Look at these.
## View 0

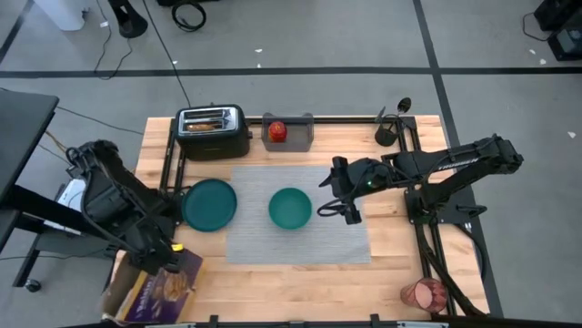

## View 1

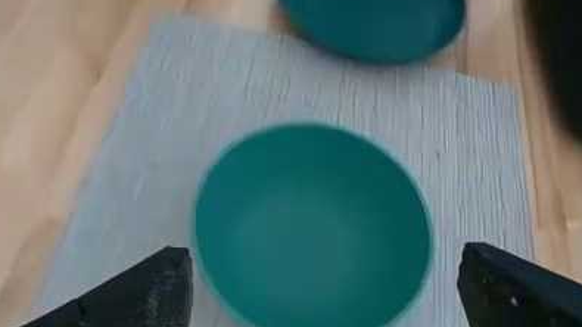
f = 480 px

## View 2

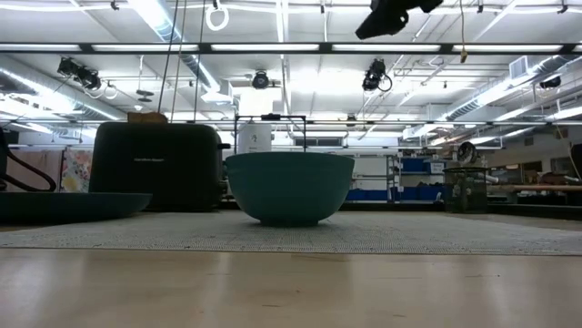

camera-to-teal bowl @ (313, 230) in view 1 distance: 353 millimeters.
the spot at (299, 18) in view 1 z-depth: 469 millimeters.
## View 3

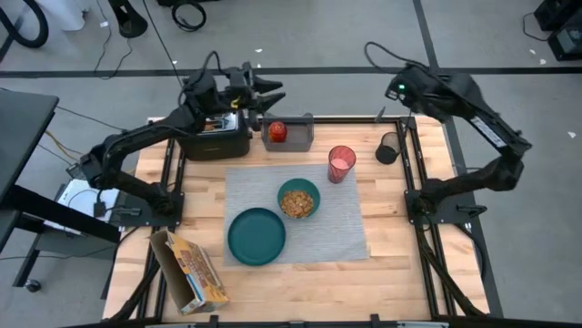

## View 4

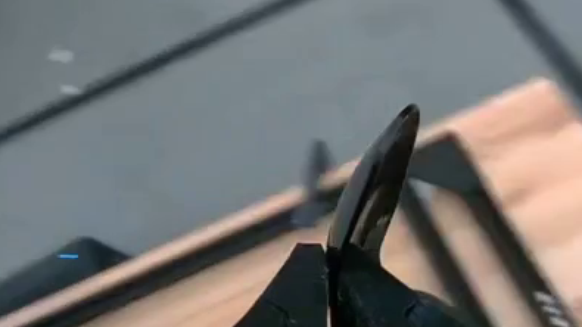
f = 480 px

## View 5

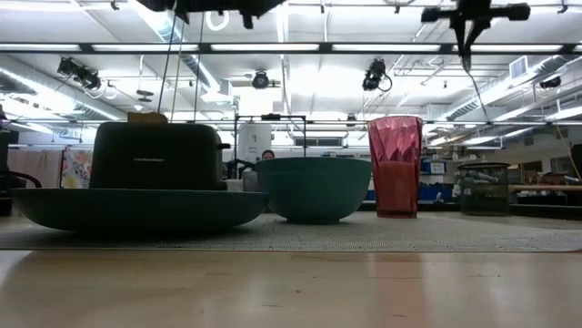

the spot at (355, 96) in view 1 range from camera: 446 millimeters.
